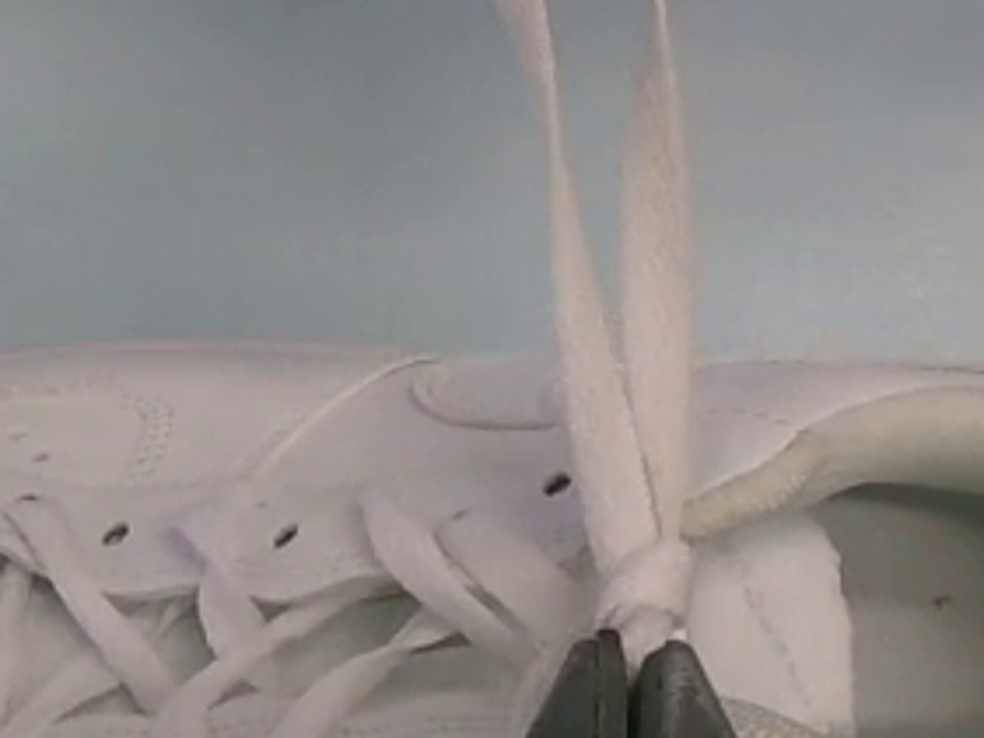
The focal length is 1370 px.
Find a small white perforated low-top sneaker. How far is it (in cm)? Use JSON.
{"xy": [152, 620], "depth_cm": 18.4}
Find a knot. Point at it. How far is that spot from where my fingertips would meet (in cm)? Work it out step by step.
Where the fingertips would meet: pixel (632, 680), depth ≈ 14.9 cm
Knot: pixel (649, 592), depth ≈ 14.7 cm
Ahead = object depth - fingertip depth = 14.7 - 14.9 = -0.2 cm
Right of the fingertips ≈ 0.2 cm
Down from the fingertips ≈ -1.0 cm
Distance = sqrt(ahead^2 + right^2 + down^2) = sqrt((-0.2)^2 + 0.2^2 + (-1.0)^2) = 1.0 cm
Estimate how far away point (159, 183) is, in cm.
26.5
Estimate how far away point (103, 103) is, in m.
0.27
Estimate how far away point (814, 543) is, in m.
0.21
